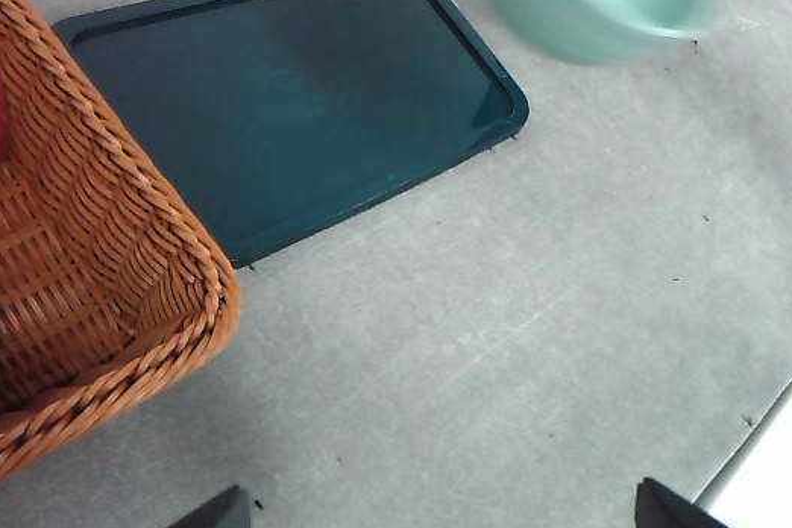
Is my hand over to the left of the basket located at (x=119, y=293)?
no
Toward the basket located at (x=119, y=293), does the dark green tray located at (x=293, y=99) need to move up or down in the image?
down
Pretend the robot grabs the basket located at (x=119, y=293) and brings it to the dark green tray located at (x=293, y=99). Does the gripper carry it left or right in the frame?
right
